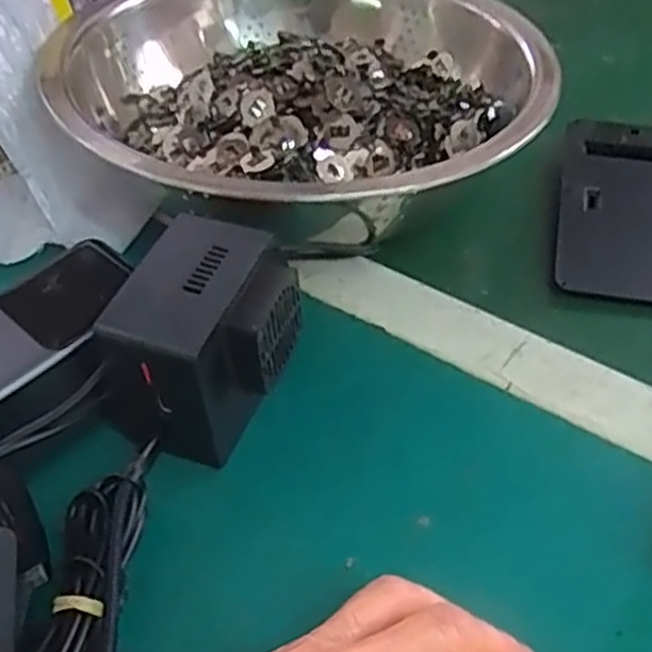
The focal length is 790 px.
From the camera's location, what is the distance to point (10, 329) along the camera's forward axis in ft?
1.068

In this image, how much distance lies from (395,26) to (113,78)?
177 mm

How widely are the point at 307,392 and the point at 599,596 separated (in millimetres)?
152

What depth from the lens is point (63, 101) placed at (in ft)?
1.384

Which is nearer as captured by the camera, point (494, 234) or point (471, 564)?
point (471, 564)

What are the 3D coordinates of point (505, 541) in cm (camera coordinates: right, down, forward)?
(7.1, 8.6, 30.1)

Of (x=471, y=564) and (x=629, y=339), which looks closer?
(x=471, y=564)

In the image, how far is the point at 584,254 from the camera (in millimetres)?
423

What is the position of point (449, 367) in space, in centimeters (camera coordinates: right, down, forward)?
(5.8, 2.0, 36.8)

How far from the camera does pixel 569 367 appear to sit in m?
0.367

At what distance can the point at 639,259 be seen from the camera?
0.419 m

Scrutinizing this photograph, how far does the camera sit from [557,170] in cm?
45.8

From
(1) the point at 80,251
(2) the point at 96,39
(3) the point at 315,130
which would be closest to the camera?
(1) the point at 80,251

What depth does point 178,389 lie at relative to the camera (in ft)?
0.986

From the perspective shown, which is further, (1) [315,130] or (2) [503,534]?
(1) [315,130]

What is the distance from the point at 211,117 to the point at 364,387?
0.528 ft

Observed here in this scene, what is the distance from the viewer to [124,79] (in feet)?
1.622

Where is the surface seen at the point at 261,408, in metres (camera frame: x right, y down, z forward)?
(-0.029, 0.038, 0.351)

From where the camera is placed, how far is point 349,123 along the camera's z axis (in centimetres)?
40.4

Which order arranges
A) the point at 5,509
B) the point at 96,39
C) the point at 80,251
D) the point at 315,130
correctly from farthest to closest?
the point at 96,39, the point at 315,130, the point at 80,251, the point at 5,509

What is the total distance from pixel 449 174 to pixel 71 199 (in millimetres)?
201

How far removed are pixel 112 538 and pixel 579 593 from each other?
0.575ft

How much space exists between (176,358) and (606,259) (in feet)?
0.811
